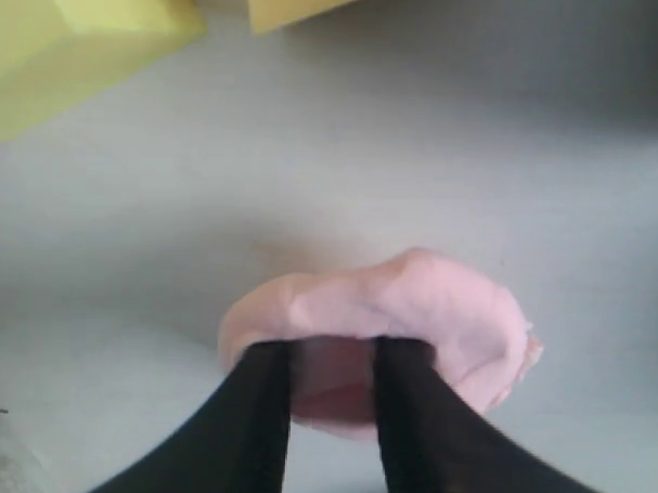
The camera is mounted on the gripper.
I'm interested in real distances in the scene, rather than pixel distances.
distance from pixel column 168, row 376 to pixel column 332, row 164: 0.080 meters
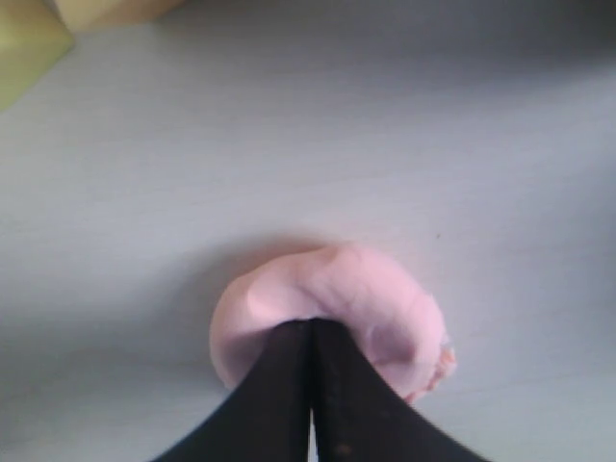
distance from pixel column 299, row 194 to pixel column 157, row 272: 0.037 meters
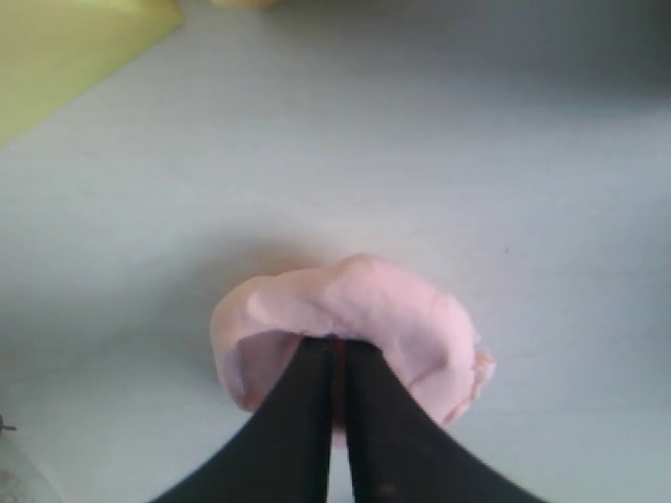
distance from pixel column 577, row 69 to pixel column 419, row 153: 0.037 meters
